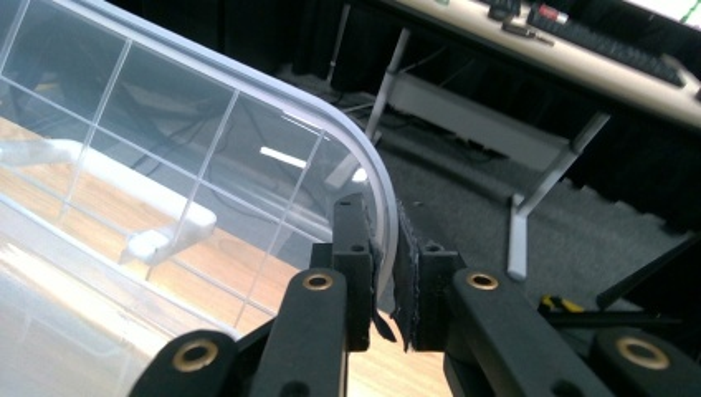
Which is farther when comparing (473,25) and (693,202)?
(693,202)

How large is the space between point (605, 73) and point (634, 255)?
3.866 feet

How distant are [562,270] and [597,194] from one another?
0.713m

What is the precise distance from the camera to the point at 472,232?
4.796 feet

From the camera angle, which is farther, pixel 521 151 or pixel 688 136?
pixel 521 151

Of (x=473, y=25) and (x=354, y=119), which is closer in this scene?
(x=473, y=25)

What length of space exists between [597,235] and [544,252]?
0.386 metres

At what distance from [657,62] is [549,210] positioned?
815 mm

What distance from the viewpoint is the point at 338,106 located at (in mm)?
1857

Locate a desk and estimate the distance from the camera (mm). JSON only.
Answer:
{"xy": [571, 63], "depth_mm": 825}

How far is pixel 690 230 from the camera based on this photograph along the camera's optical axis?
71.23 inches

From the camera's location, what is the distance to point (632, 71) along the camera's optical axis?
0.928m

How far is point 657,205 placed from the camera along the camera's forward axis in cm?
178.6

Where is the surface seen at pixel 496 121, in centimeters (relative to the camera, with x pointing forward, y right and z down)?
(140.4, 57.6, -30.2)

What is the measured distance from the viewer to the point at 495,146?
147.6 cm

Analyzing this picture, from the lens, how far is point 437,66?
5.298 ft

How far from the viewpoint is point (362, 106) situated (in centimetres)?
187.6

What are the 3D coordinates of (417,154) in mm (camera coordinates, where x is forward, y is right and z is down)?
(1745, 328, -213)
